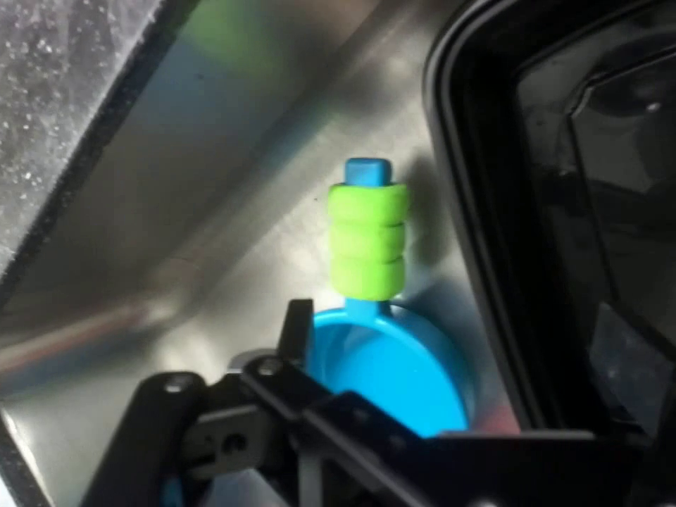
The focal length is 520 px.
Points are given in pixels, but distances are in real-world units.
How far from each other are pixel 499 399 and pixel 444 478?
208 mm

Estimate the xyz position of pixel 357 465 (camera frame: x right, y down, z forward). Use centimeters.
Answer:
(0.3, 3.3, 8.1)

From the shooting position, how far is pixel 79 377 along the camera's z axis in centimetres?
31.2

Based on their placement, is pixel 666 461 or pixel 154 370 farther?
pixel 154 370

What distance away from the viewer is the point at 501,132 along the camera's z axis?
21.5 centimetres

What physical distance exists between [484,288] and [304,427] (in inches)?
4.97

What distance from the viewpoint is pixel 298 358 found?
0.124m

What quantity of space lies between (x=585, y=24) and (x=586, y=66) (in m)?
0.023

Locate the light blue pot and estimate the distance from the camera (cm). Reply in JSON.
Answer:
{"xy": [398, 380], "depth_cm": 27.0}

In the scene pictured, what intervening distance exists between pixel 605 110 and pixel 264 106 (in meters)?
0.147

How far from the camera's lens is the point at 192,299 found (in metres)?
0.335

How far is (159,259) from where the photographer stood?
0.305m

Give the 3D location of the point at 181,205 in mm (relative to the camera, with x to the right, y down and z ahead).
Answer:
(-77, -24, 260)

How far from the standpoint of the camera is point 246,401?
0.367ft

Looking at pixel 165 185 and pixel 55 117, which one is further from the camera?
pixel 165 185

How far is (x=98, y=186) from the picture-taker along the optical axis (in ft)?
0.647

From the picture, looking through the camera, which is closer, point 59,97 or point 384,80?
point 59,97

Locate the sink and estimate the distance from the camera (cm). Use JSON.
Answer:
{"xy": [115, 204], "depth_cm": 21.8}

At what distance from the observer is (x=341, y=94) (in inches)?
9.50

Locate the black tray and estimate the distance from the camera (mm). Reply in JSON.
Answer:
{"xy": [503, 211], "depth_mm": 211}
